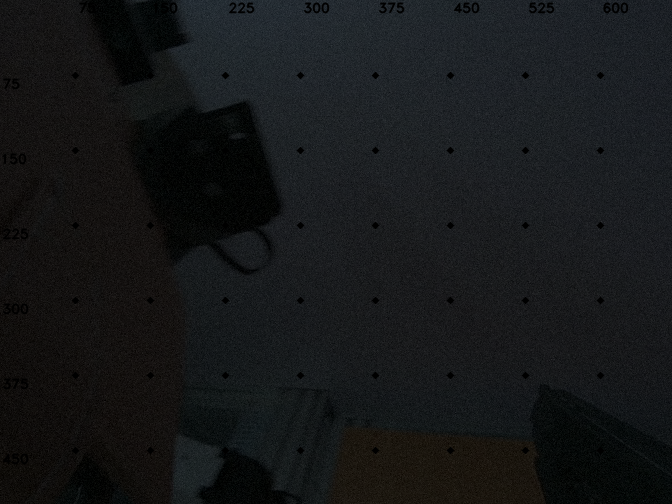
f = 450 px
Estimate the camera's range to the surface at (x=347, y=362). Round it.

~29 in.

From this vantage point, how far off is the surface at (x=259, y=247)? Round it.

~27 in.

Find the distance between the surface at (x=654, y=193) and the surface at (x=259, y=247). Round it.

~21 in.

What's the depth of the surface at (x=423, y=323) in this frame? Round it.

~27 in.

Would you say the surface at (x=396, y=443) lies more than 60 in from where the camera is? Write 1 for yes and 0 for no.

0

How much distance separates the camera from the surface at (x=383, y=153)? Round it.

~23 in.

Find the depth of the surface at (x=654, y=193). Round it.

~22 in.

